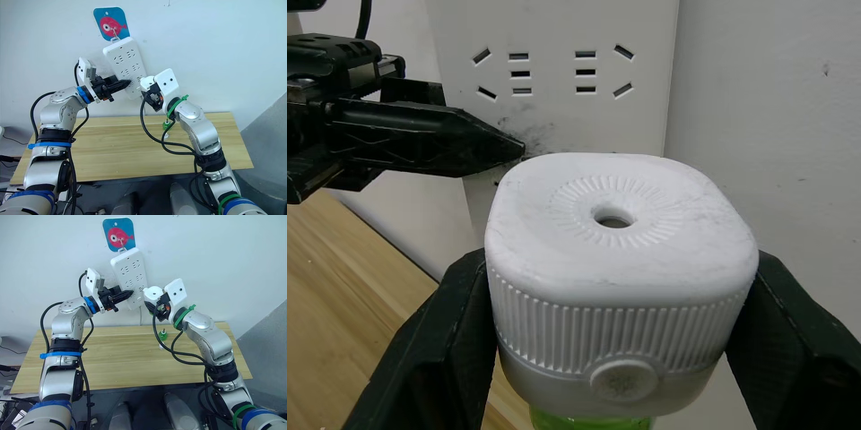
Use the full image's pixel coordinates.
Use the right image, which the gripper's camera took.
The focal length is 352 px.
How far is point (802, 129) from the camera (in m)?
0.144
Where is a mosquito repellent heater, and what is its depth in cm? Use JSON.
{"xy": [614, 269], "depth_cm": 6.2}
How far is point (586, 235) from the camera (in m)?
0.070
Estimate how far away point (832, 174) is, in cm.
14.4
